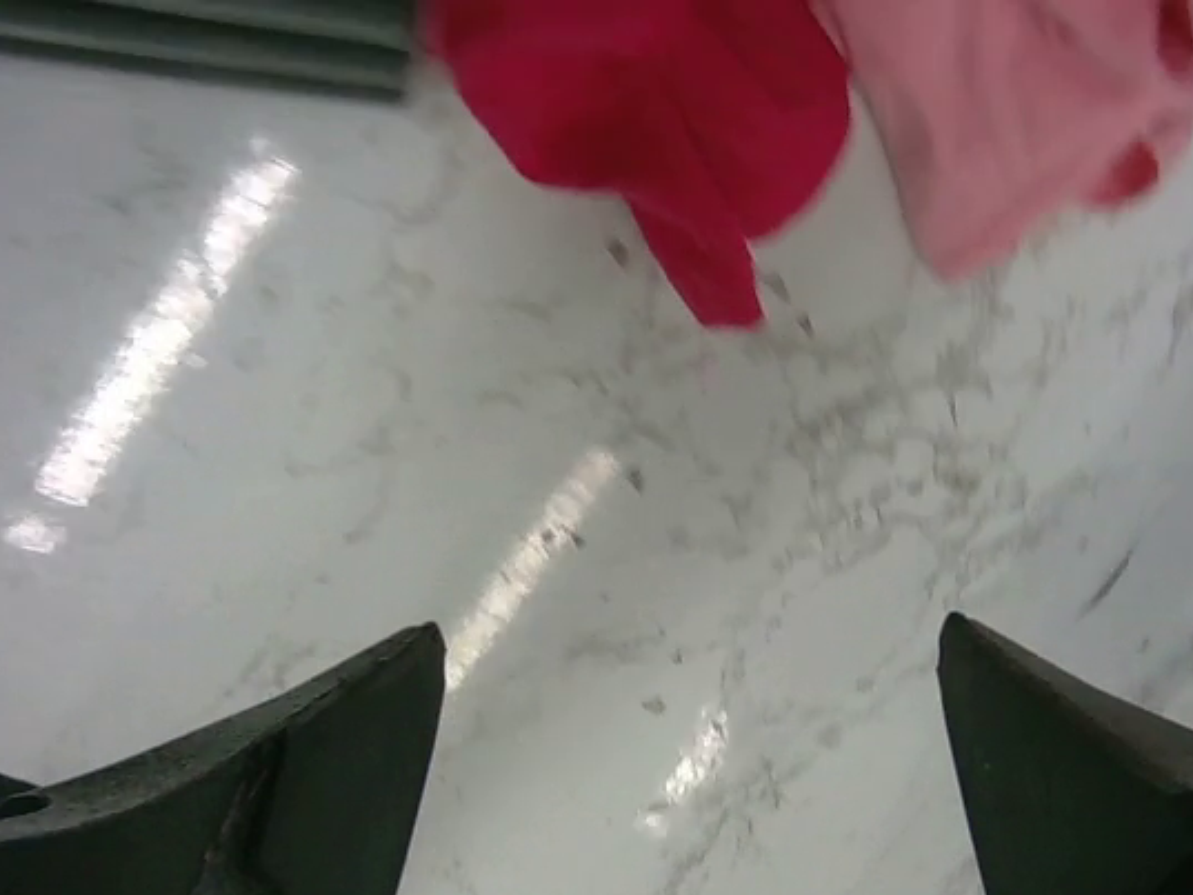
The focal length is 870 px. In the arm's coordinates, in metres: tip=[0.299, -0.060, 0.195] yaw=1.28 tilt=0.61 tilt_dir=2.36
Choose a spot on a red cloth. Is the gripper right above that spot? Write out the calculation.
Red cloth: pixel (700, 109)
Going straight down, the gripper lands at: (527, 416)
Gap right in the picture ≈ 0.053 m
Gap up in the picture ≈ 0.101 m
Picture right, in the arm's axes = (cos(yaw), sin(yaw)) = (cos(1.28), sin(1.28)) = (0.287, 0.958)
Picture up, in the arm's axes = (-sin(yaw), cos(yaw)) = (-0.958, 0.287)
Move = gap right × picture right + gap up × picture up = 0.053 × (0.287, 0.958) + 0.101 × (-0.958, 0.287) = (-0.082, 0.080) m
Goal = tip + move = (0.299, -0.060) + (-0.082, 0.080) = (0.217, 0.020) m
Length of the move = √((-0.082)² + 0.080²) = 0.115 m
Lined up (within 0.02 m)? 0.115 ≥ 0.02, so no
